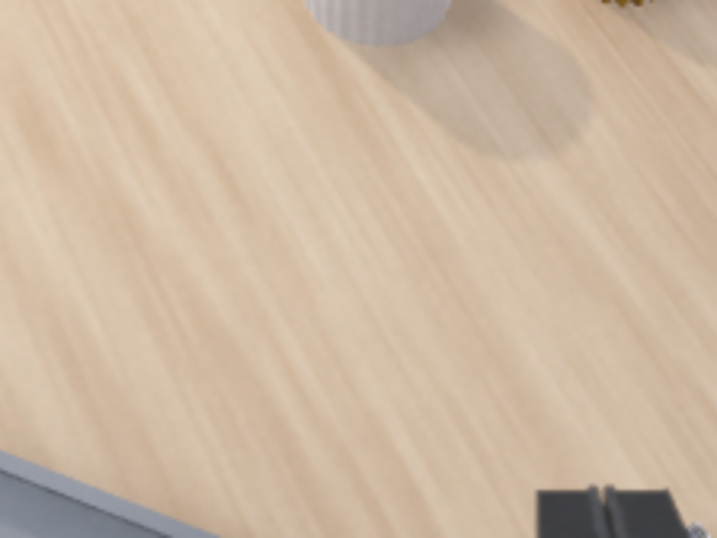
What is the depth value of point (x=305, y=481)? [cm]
The camera is 17.8 cm from point (x=305, y=481).
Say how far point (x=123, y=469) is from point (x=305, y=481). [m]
Somewhere around 0.034 m.
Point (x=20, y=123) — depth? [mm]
Depth: 213 mm.
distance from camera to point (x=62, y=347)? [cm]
Its depth is about 19.0 cm.
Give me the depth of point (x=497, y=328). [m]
Maybe 0.192 m.
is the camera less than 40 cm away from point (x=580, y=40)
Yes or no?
Yes.
